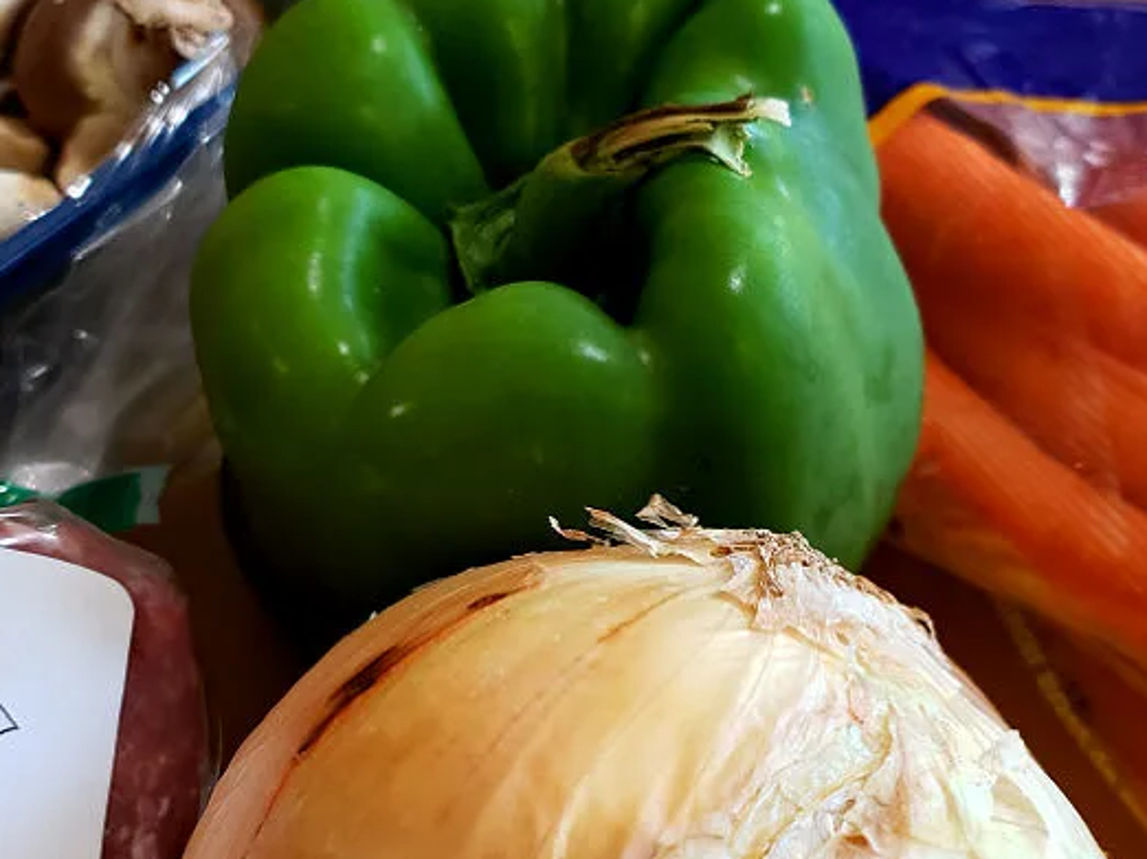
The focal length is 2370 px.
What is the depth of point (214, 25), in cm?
36.0
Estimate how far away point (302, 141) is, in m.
0.322
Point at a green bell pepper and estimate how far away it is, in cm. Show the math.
Pixel: (554, 264)
Endpoints: (198, 357), (871, 179)
Span in pixels = √((871 − 198)² + (357 − 179)²) = 696 px
True span ≈ 9.1 cm
Depth = focal length × true span / span in pixels = 2370 × 9.1 / 696 = 31.0 cm
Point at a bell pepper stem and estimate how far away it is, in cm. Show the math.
Pixel: (594, 185)
Endpoints: (458, 260), (778, 97)
Span in pixels = √((778 − 458)² + (260 − 97)²) = 359 px
True span ≈ 4.6 cm
Depth = focal length × true span / span in pixels = 2370 × 4.6 / 359 = 30.4 cm
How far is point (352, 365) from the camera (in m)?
0.302
